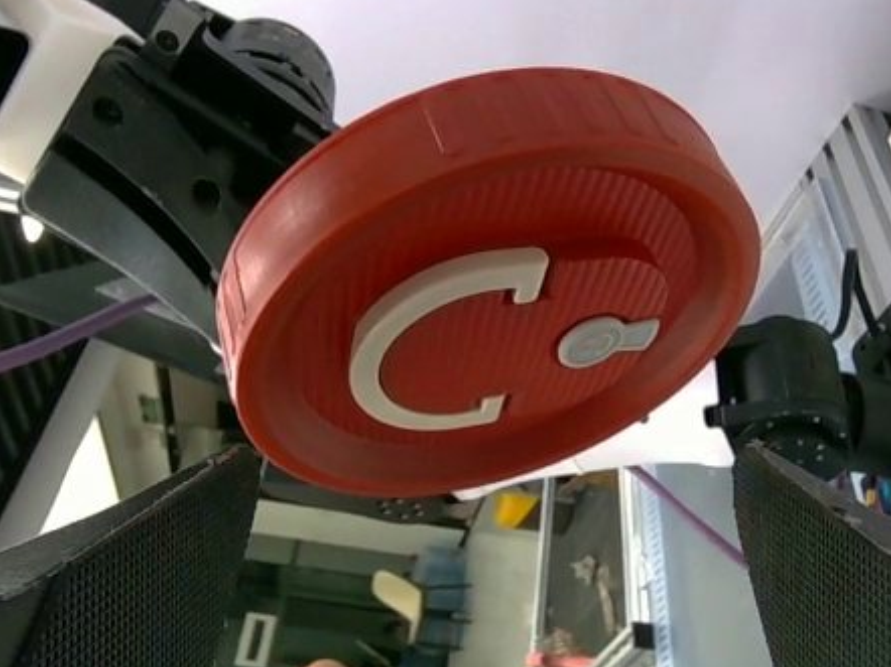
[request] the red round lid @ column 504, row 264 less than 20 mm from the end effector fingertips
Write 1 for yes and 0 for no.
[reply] 0
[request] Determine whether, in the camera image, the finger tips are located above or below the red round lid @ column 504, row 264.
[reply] below
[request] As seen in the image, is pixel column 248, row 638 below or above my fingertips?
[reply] below
